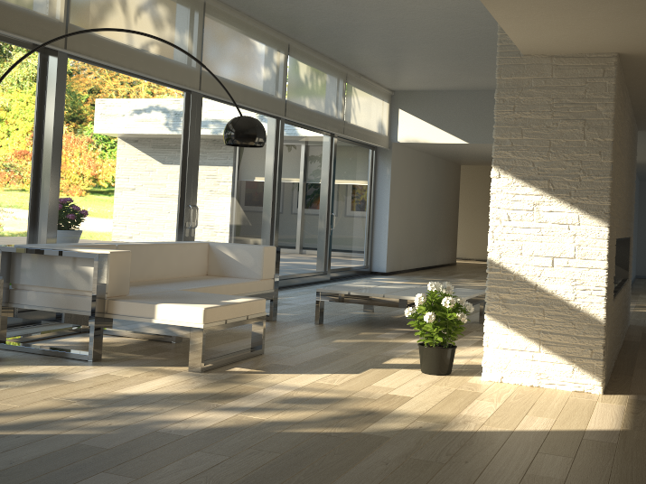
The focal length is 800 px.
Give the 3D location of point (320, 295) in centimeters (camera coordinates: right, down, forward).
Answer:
(-2, 46, 691)

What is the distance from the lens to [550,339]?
4622 millimetres

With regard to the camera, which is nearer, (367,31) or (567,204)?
(567,204)

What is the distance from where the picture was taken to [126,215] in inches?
278

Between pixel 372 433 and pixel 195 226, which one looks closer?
pixel 372 433

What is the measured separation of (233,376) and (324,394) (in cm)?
63

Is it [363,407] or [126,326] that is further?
[126,326]

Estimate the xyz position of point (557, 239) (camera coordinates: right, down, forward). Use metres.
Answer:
(1.37, -0.01, 4.60)

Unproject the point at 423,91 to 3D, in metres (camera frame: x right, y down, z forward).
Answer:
(1.63, -2.45, 12.87)

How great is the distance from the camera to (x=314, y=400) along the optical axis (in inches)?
162

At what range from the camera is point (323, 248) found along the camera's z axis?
37.1 feet

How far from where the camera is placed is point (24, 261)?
204 inches

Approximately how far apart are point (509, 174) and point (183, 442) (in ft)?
8.20

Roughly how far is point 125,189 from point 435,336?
3.37m

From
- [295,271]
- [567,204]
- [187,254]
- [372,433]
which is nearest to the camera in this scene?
[372,433]

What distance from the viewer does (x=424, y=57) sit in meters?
10.2

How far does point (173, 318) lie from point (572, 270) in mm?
2331

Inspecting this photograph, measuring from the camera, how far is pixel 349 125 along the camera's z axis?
451 inches

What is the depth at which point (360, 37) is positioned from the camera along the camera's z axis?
9292 mm

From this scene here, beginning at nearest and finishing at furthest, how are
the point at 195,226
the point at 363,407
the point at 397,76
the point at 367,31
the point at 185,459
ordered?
the point at 185,459
the point at 363,407
the point at 195,226
the point at 367,31
the point at 397,76

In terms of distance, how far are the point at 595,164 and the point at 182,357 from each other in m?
2.79

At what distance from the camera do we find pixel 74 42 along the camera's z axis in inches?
245

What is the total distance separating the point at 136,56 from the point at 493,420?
4.62 m
